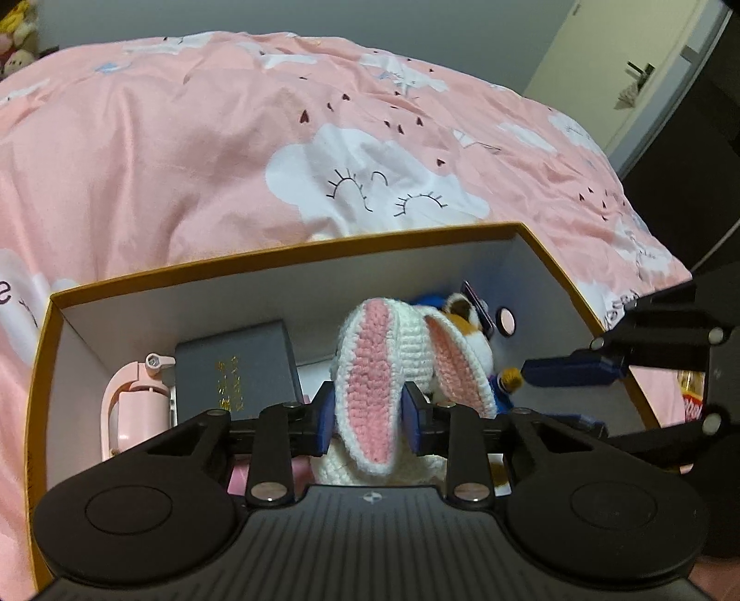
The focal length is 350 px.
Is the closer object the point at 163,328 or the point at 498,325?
the point at 163,328

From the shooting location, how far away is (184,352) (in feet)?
0.611

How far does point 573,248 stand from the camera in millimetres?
405

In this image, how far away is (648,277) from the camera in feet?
1.533

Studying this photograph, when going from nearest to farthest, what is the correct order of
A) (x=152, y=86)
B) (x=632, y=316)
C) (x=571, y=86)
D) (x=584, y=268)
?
(x=632, y=316), (x=152, y=86), (x=584, y=268), (x=571, y=86)

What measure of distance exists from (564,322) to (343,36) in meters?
1.937

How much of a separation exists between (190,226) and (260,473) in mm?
248

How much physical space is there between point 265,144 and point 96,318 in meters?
0.220

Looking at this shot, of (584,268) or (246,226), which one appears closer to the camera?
(246,226)

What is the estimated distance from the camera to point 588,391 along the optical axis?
0.579 feet

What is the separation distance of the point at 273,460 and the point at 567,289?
0.183 meters

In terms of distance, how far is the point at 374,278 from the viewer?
0.202m

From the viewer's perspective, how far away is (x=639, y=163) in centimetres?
144.2

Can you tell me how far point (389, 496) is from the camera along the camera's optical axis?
0.058 metres

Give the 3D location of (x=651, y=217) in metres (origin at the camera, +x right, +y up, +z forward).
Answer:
(1.623, 0.529, 1.463)

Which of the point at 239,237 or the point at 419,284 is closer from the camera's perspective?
the point at 419,284

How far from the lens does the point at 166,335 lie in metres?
0.177

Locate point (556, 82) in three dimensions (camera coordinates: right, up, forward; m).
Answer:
(1.259, 1.547, 1.726)

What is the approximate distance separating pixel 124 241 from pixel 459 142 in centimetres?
44.1

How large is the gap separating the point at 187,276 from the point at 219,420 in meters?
0.095

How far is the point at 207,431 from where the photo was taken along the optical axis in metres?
0.080

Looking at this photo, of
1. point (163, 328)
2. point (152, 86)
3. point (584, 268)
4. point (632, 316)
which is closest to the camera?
point (632, 316)

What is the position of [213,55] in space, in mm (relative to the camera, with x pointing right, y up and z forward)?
(-243, 389, 381)
